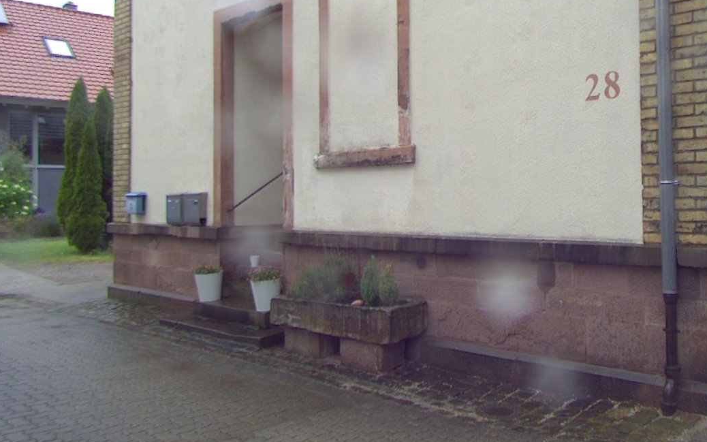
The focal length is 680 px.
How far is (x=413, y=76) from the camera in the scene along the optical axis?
21.2 ft

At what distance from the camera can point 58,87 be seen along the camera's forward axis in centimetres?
2749

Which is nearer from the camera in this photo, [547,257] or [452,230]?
[547,257]

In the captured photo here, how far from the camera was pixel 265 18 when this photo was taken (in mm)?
9103

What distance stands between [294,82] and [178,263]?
338 centimetres

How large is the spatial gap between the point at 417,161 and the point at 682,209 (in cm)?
259

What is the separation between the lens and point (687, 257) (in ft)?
14.9

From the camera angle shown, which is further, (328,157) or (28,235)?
(28,235)

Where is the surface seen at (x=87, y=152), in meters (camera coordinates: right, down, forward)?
(-6.70, -1.71, 17.95)

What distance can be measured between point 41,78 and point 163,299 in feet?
68.8

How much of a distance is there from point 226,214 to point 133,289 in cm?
255

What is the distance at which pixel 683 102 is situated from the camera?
4.56m

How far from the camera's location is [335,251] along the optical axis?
7339mm

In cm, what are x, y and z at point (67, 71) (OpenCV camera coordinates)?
(-1157, -594, 2869)

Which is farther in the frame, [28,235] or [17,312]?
[28,235]

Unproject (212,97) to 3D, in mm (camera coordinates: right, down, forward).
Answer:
(-1839, -1575, 9089)

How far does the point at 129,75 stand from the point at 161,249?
271 cm

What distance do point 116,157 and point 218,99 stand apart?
2881mm

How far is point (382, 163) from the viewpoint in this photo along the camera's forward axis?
269 inches

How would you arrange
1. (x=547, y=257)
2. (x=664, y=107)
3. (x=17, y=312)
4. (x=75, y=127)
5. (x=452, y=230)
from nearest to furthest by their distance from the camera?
(x=664, y=107) → (x=547, y=257) → (x=452, y=230) → (x=17, y=312) → (x=75, y=127)

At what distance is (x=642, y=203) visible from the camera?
16.0 feet

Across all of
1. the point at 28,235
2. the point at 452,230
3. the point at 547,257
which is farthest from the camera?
the point at 28,235

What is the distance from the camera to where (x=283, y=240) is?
7926 millimetres
